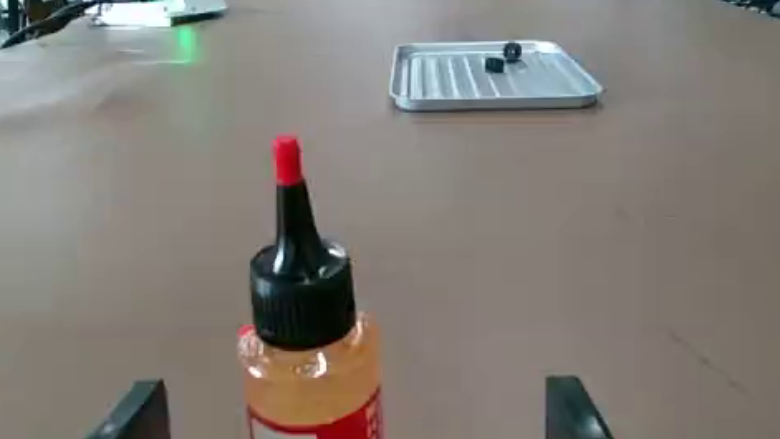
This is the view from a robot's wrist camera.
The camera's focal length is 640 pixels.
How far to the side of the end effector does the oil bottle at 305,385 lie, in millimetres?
left 11 millimetres
